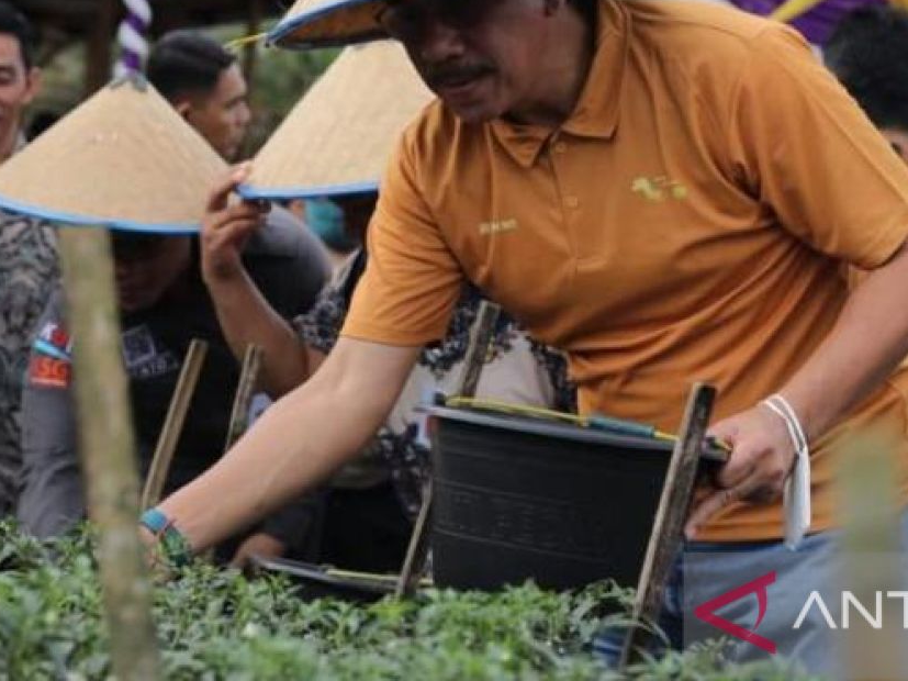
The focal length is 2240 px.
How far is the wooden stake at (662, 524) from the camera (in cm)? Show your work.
Endpoints: (705, 383), (633, 661)
True size ≈ 28.6 cm
Apparent size = √((705 - 633)² + (661 - 383)²) = 287 px
Distance = focal length · true size / apparent size = 2240 · 28.6 / 287 = 223.2 cm
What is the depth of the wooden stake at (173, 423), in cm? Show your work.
Endpoints: (198, 340), (146, 508)
True size ≈ 27.5 cm
Apparent size = √((198 - 146)² + (508 - 340)²) = 176 px
Distance = focal length · true size / apparent size = 2240 · 27.5 / 176 = 350.0 cm
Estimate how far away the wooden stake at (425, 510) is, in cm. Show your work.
Endpoints: (492, 303), (402, 598)
True size ≈ 40.6 cm
Apparent size = √((492 - 402)² + (598 - 303)²) = 308 px
Distance = focal length · true size / apparent size = 2240 · 40.6 / 308 = 295.3 cm
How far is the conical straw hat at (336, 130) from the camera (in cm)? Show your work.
Endpoints: (396, 41), (272, 199)
True size ≈ 34.9 cm
Apparent size = √((396 - 272)² + (199 - 41)²) = 201 px
Distance = focal length · true size / apparent size = 2240 · 34.9 / 201 = 388.9 cm
